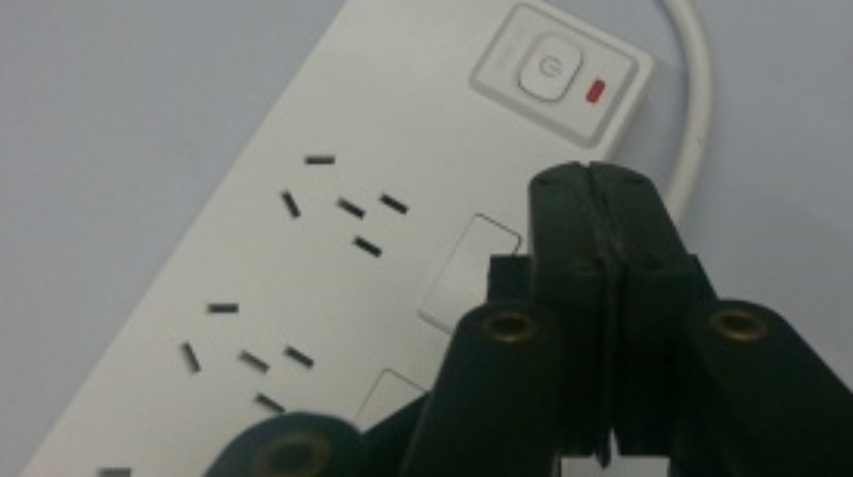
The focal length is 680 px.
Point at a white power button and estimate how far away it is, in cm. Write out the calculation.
Location: (553, 63)
Edge pixels: (537, 93), (565, 38)
Size in the image = √((565 − 537)² + (93 − 38)²) = 62 px
Actual size ≈ 1.7 cm
Depth = focal length × actual size / size in the image = 680 × 1.7 / 62 = 18.6 cm
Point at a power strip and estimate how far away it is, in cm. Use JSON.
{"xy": [460, 88], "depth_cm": 17.9}
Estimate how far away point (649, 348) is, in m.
0.08
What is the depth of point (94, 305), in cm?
19.0
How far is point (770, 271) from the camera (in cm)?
19.2
